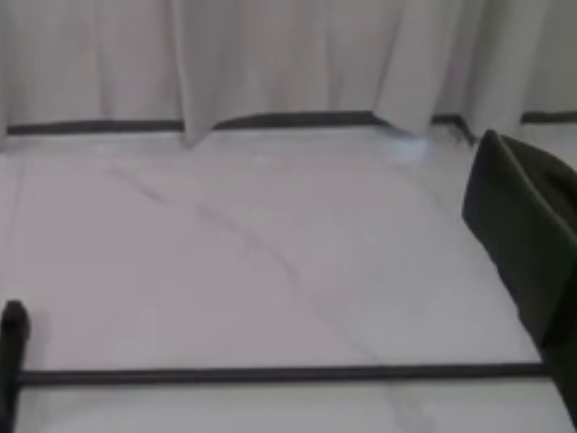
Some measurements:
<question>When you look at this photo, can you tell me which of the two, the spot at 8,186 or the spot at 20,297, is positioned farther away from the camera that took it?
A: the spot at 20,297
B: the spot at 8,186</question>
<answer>B</answer>
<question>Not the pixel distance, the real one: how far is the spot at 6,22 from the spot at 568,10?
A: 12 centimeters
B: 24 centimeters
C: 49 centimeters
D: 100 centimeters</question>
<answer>D</answer>
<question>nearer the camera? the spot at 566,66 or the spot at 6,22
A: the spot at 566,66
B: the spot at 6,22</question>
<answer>B</answer>
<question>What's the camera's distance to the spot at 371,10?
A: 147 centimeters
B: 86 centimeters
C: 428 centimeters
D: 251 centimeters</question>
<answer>A</answer>
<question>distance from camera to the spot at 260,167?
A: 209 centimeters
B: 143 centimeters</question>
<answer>B</answer>
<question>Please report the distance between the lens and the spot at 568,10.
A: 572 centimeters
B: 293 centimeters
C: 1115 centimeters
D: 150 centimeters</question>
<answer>D</answer>
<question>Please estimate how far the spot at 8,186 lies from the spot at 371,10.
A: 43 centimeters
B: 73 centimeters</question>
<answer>B</answer>
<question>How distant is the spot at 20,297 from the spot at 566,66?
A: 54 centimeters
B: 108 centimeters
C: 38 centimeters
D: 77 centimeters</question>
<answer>B</answer>
